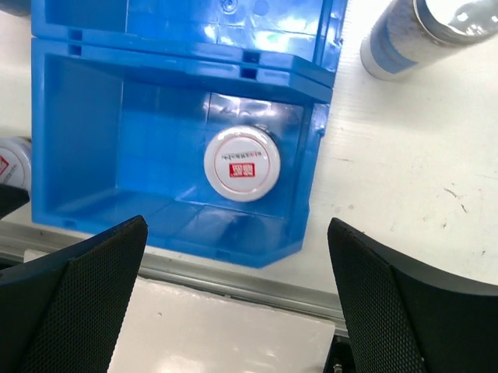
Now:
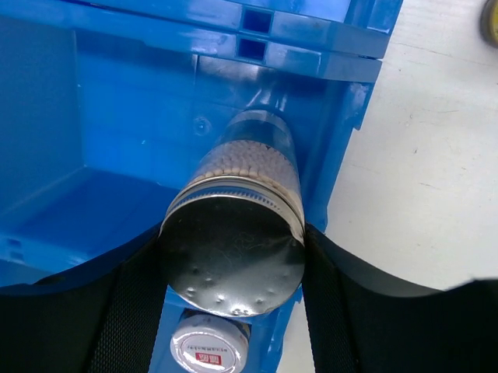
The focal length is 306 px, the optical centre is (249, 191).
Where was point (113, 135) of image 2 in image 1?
[155, 20]
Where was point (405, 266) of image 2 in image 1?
[420, 125]
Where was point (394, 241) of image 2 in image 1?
[406, 98]
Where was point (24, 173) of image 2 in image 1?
[85, 10]
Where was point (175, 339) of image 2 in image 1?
[210, 148]
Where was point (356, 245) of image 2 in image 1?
[372, 108]
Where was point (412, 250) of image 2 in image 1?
[423, 106]
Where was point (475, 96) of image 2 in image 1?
out of view
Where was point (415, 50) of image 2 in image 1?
out of view
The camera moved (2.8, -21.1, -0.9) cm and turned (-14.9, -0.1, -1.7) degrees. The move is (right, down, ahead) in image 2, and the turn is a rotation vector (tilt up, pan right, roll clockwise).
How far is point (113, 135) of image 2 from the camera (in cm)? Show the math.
Same point in image 1: (155, 20)
Lens distortion: small
With the camera's turn undone = (155, 20) rotated by (14.9, 0.1, 1.7) degrees = (143, -109)
Shift in y = -109 - 135 = -244 px
Pixels from centre = -109 - 191 = -300 px
Depth = (focal length · move down - pixels from centre · move ahead) / shift = (306 · (-21.1) - (-300) · (-0.9)) / (-244) = (-6456.6 - 270) / (-244) = -6726.6 / (-244) = 27.6 cm
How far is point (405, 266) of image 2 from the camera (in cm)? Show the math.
Same point in image 1: (420, 125)
Lens distortion: small
With the camera's turn undone = (420, 125) rotated by (14.9, 0.1, 1.7) degrees = (440, 40)
Shift in y = 40 - 266 = -226 px
Pixels from centre = 40 - 191 = -151 px
Depth = (focal length · move down - pixels from centre · move ahead) / shift = (306 · (-21.1) - (-151) · (-0.9)) / (-226) = (-6456.6 - 135.9) / (-226) = -6592.5 / (-226) = 29.2 cm
